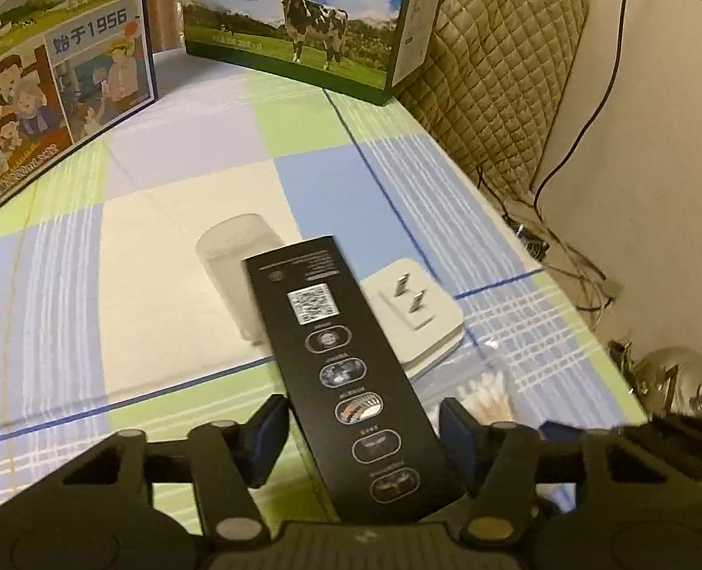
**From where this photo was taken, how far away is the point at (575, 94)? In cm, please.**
69

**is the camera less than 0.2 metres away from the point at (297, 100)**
nope

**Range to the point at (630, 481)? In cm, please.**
7

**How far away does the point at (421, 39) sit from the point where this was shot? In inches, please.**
16

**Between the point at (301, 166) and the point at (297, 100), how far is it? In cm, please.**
11

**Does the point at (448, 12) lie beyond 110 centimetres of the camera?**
nope

